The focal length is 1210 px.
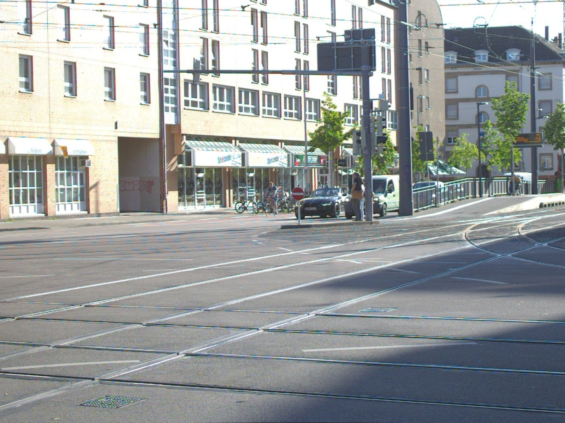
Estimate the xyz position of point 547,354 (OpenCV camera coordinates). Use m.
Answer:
(2.15, 1.15, 9.79)

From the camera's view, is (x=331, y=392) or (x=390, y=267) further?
(x=390, y=267)

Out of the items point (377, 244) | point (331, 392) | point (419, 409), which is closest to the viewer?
point (419, 409)

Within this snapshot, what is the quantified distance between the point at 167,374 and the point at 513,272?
9302mm

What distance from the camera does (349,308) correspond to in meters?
13.3

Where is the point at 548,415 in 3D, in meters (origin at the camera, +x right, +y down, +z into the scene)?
(1.62, 1.23, 7.35)

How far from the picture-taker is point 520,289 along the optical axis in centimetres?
1511

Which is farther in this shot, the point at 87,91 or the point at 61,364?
the point at 87,91

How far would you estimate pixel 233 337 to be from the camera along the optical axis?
10859 millimetres

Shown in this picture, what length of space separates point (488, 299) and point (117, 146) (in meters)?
52.3

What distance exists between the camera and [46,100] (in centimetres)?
5866

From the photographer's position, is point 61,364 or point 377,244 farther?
point 377,244

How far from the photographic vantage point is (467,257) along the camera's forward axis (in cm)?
2087

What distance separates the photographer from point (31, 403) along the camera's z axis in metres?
7.83

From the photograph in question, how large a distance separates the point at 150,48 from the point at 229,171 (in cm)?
1387

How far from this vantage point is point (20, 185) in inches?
2249

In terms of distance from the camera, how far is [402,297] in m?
14.4

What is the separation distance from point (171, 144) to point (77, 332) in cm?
5951

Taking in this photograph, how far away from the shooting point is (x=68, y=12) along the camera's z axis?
198 ft

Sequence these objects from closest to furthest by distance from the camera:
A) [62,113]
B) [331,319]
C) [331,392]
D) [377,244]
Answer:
[331,392] → [331,319] → [377,244] → [62,113]

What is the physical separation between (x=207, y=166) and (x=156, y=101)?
863 cm

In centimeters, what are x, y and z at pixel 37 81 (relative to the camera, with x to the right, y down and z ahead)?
(-1170, -618, 5788)

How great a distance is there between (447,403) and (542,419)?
758 millimetres
